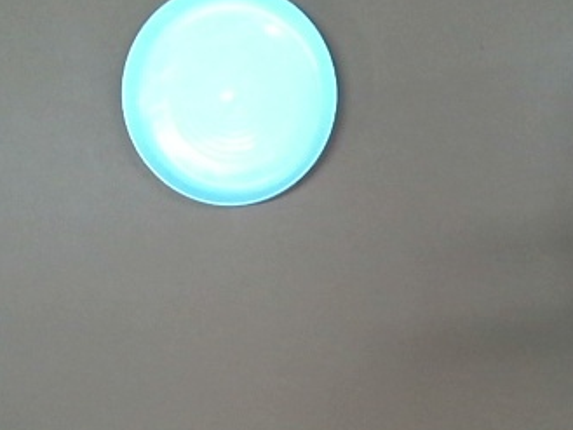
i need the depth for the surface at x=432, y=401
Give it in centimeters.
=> Roughly 60.9 centimeters.
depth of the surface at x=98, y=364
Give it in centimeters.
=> About 63.2 centimeters.
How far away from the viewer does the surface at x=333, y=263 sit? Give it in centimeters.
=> Roughly 61.0 centimeters from the viewpoint.
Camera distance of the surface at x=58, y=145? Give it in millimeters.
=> Approximately 626 millimeters.
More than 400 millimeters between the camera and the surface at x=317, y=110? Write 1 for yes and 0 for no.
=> 1
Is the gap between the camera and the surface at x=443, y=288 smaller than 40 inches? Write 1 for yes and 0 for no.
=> 1
